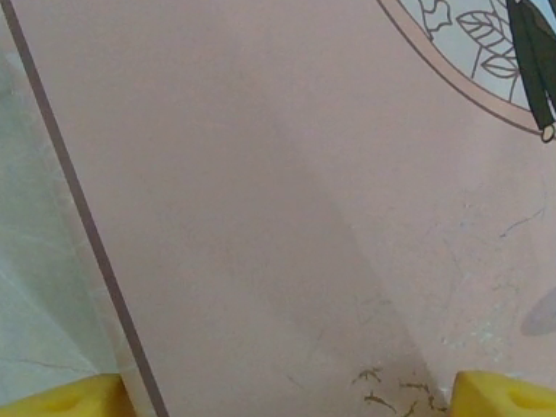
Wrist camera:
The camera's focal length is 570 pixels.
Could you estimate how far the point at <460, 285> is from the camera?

Approx. 0.102 metres

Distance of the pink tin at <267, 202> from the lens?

Approx. 0.092 metres

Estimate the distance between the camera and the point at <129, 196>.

Approx. 0.085 metres

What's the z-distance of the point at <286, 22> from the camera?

Approx. 0.097 metres

